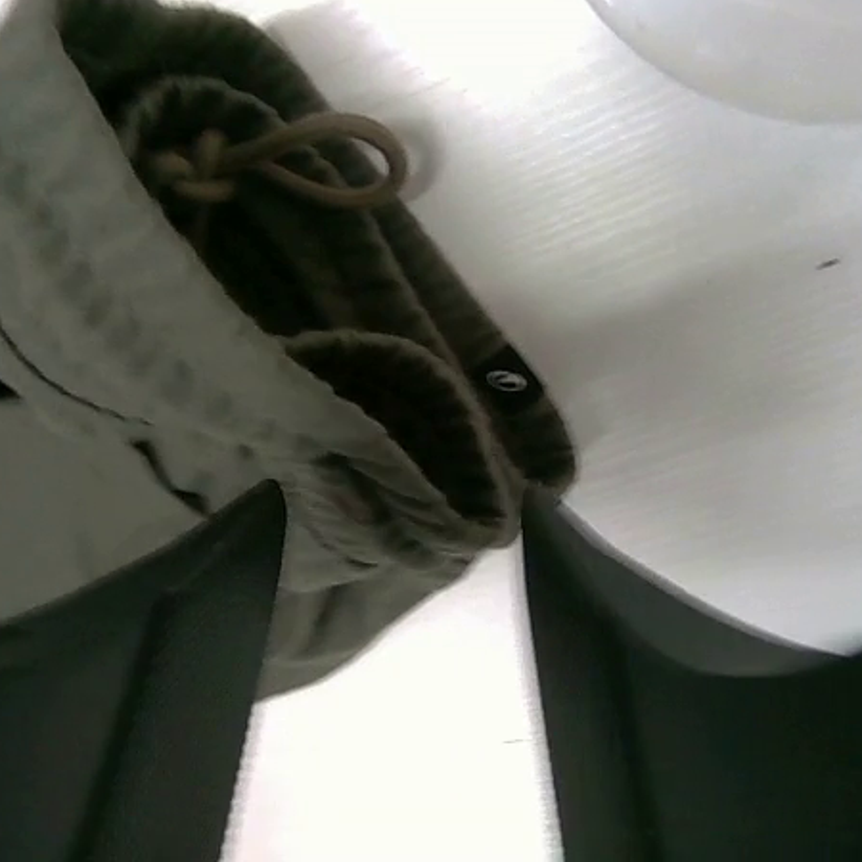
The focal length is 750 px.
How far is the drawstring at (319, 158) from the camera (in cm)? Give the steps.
Real span ≈ 5.7 cm
Opposite edges: (166, 152), (407, 162)
Apparent span = √((407 - 166)² + (162 - 152)²) = 241 px
Depth = focal length × real span / apparent span = 750 × 5.7 / 241 = 17.7 cm
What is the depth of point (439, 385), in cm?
16.6
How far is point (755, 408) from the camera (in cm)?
20.4
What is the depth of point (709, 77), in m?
0.170
